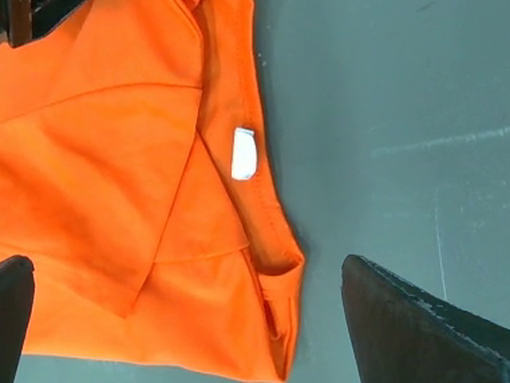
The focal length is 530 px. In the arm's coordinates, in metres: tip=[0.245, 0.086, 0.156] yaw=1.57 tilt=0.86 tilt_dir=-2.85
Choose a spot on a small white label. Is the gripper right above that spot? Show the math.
Small white label: at (243, 153)
Spot straight below the gripper: (272, 218)
Offset right in the picture ≈ -0.016 m
Offset up in the picture ≈ 0.035 m
Picture right, in the arm's axes = (cos(yaw), sin(yaw)) = (cos(1.57), sin(1.57)) = (0.001, 1.000)
Picture up, in the arm's axes = (-sin(yaw), cos(yaw)) = (-1.000, 0.001)
Move = offset right * picture right + offset up * picture up = -0.016 * (0.001, 1.000) + 0.035 * (-1.000, 0.001) = (-0.035, -0.016) m
Target = tip + move = (0.245, 0.086) + (-0.035, -0.016) = (0.210, 0.070) m
Distance to move = sqrt((-0.035)^2 + (-0.016)^2) = 0.038 m
Lined up (within 0.02 m)? 0.038 >= 0.02, so no
